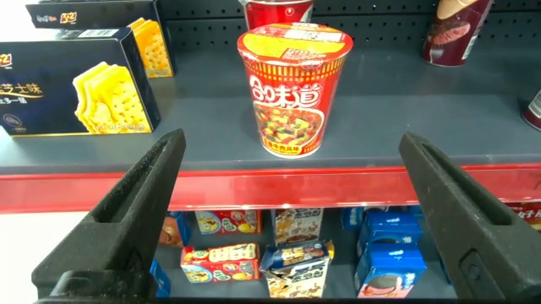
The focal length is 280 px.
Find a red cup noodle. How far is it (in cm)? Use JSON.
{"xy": [293, 93], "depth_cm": 20.4}
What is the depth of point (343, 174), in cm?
24.8
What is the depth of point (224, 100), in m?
0.34
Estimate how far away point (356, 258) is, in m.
0.57
